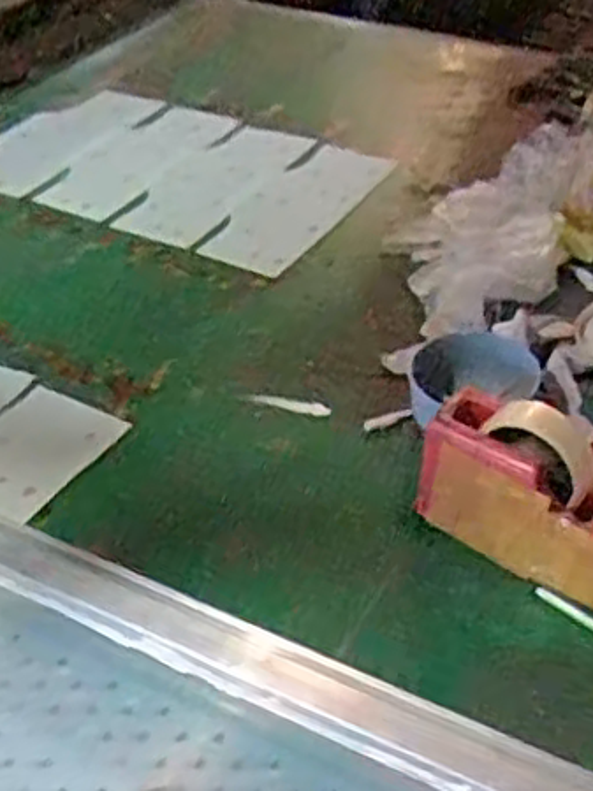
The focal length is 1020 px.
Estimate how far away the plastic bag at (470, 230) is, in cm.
103.9
